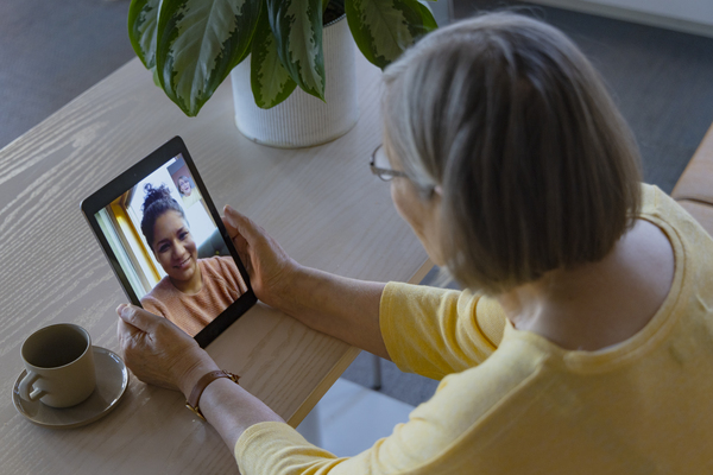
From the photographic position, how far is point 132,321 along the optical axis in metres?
0.89

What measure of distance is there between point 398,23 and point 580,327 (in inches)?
25.3

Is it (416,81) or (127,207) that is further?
(127,207)

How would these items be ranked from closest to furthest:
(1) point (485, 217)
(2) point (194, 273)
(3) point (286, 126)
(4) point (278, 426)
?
(1) point (485, 217) → (4) point (278, 426) → (2) point (194, 273) → (3) point (286, 126)

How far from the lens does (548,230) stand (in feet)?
1.98

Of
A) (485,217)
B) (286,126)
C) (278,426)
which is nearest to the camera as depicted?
(485,217)

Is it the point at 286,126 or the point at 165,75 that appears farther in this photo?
the point at 286,126

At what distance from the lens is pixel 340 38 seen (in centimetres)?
116

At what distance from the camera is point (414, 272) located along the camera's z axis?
1.04 m

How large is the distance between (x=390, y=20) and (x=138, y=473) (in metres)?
0.75

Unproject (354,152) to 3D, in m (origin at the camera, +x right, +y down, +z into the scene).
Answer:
(0.00, -0.15, 1.26)

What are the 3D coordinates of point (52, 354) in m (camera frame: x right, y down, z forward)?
(-0.37, 0.14, 0.85)

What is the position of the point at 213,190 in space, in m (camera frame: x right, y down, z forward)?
(-0.24, -0.08, 1.16)

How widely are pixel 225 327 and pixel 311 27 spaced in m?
0.46

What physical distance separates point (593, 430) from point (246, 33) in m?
0.73

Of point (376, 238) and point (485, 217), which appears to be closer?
point (485, 217)

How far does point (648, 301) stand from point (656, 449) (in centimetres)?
15

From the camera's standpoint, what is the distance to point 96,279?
3.30ft

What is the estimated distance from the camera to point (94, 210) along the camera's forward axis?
84 centimetres

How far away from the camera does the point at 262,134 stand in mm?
1259

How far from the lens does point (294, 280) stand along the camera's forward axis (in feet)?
3.23

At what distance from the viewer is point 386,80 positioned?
67 centimetres

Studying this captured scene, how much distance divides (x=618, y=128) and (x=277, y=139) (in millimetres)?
731
